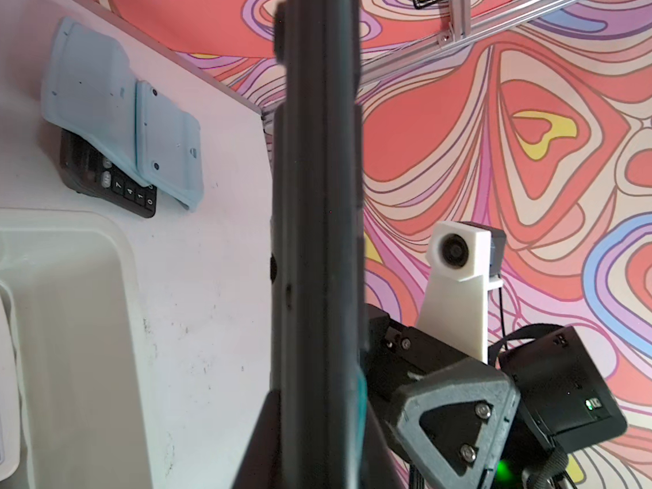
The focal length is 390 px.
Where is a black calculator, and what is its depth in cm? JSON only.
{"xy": [92, 177], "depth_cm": 38.7}
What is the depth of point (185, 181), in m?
0.483
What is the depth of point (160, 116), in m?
0.465
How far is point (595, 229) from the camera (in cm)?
65.4
